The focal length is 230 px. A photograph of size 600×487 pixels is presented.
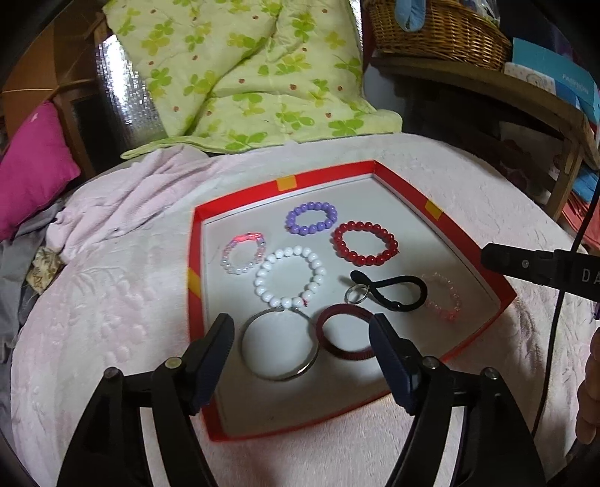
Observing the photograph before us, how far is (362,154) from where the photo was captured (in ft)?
1.365

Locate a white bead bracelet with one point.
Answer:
[287,276]

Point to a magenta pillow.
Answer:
(34,169)

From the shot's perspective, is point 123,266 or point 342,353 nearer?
point 342,353

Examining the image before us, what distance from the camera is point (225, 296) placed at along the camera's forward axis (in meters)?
0.202

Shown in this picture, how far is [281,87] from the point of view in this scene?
1.808 feet

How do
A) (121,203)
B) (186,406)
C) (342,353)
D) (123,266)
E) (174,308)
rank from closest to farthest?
(186,406) → (342,353) → (174,308) → (123,266) → (121,203)

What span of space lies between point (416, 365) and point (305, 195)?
25.9cm

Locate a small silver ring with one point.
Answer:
(355, 294)

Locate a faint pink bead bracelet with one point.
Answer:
[444, 296]

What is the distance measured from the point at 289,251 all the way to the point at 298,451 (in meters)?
0.174

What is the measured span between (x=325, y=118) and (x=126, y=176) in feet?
1.767

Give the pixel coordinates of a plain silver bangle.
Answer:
[279, 345]

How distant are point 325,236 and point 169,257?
0.194 m

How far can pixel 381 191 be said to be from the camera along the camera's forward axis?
0.962ft

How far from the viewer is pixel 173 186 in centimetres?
38.3

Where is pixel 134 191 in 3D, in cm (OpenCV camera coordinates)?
(-31.5, -12.5, 34.3)

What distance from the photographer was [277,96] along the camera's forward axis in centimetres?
56.7

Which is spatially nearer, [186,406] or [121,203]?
[186,406]

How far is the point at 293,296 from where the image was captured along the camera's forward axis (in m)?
0.194

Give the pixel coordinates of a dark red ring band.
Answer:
[347,332]

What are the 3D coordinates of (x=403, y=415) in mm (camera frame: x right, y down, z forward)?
(71, 109, 120)

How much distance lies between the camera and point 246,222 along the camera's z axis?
0.273 meters
